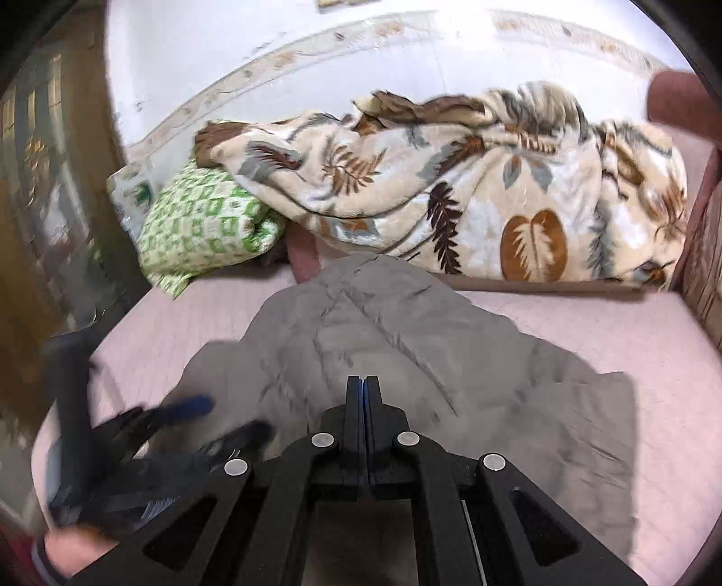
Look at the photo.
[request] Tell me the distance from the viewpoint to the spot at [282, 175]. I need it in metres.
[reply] 0.415m.
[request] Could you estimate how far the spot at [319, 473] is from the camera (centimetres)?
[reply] 6.7cm.
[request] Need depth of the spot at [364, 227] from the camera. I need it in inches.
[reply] 16.4in.
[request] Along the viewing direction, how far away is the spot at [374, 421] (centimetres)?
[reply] 8.9cm.
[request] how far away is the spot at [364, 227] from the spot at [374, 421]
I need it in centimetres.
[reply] 36.8cm.
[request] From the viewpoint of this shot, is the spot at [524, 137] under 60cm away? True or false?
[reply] True.
